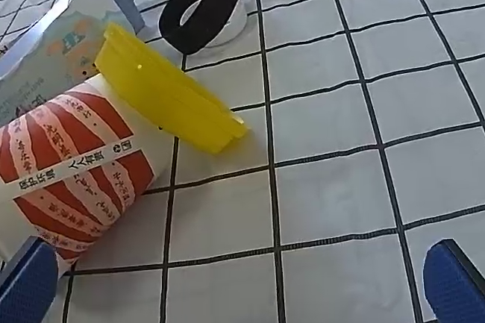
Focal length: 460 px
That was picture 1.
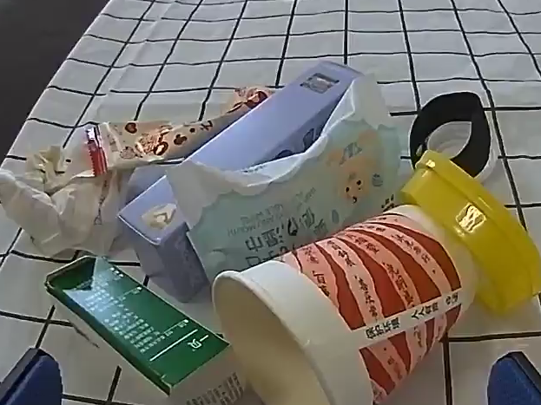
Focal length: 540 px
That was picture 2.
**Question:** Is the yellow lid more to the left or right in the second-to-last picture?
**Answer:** left

